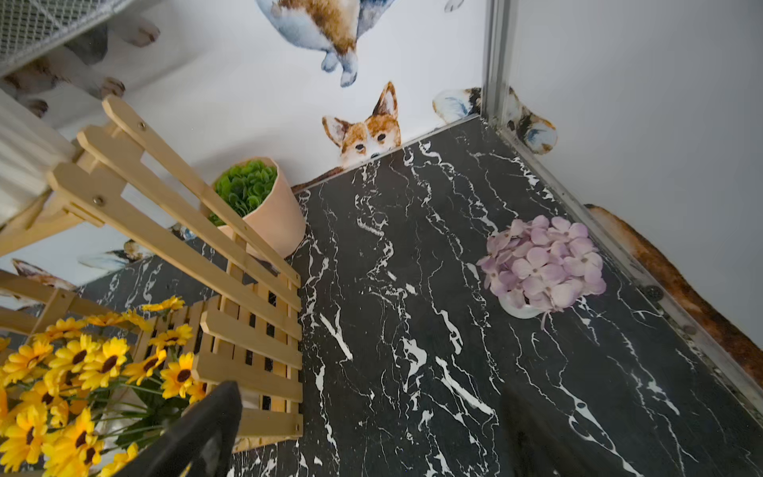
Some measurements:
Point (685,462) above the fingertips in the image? no
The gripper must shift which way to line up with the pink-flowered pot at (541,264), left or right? right
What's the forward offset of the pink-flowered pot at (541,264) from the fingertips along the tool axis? about 13.9 cm
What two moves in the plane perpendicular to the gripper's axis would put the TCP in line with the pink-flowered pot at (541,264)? right 14.8 cm; down 3.3 cm
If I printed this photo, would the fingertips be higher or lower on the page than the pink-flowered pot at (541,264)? lower
